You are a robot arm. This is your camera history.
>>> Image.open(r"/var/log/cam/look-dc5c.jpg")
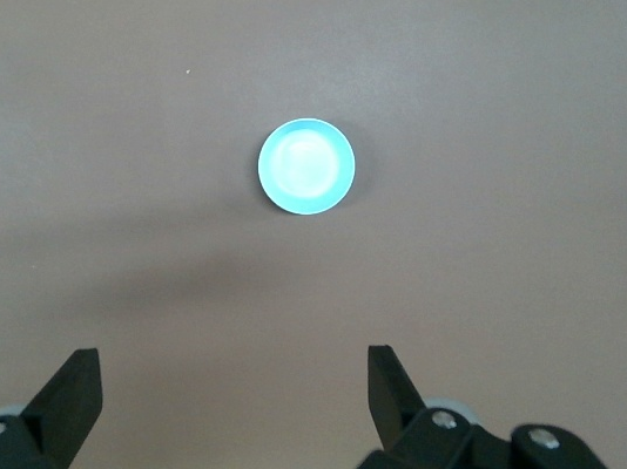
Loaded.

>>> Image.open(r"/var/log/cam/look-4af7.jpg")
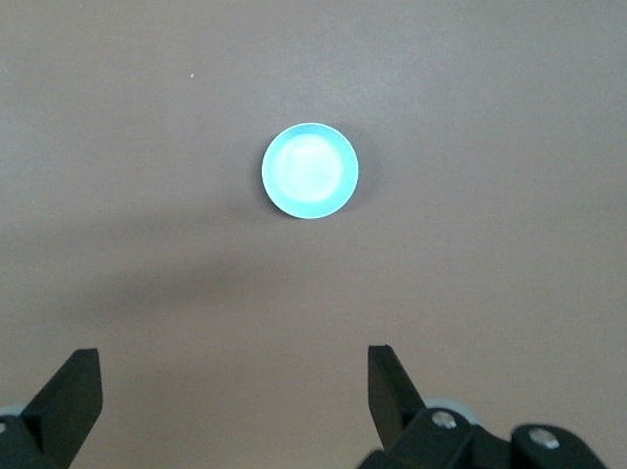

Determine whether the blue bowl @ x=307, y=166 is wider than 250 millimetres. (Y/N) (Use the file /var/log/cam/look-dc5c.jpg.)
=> N.
